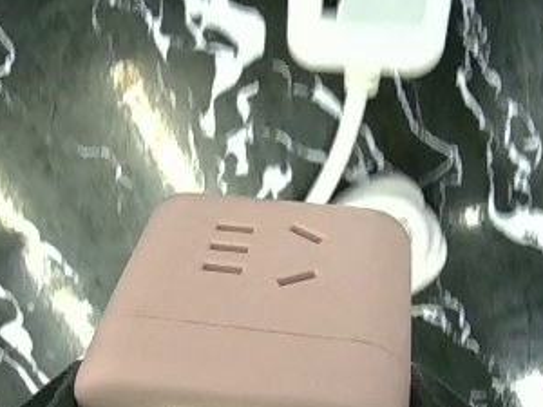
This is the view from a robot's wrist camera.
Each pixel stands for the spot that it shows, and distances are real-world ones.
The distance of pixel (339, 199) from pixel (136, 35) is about 9.8 cm.
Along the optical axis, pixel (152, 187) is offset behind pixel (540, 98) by 3.9 cm.
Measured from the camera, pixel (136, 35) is 26.8 cm away.
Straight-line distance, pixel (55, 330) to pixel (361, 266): 24.5 cm.
